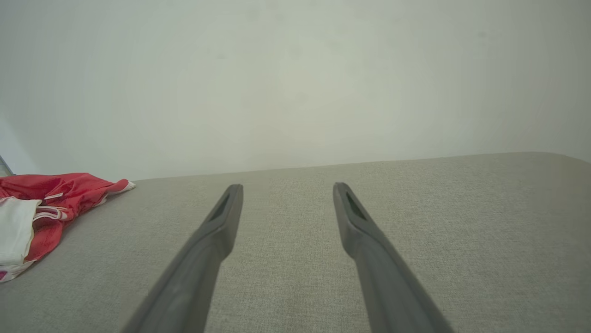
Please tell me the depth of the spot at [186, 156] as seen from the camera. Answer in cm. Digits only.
69.9
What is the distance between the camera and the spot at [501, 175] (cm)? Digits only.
32.3
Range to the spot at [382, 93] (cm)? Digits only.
52.3
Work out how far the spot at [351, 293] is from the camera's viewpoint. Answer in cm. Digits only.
19.9
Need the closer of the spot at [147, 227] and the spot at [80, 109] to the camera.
spot at [147, 227]
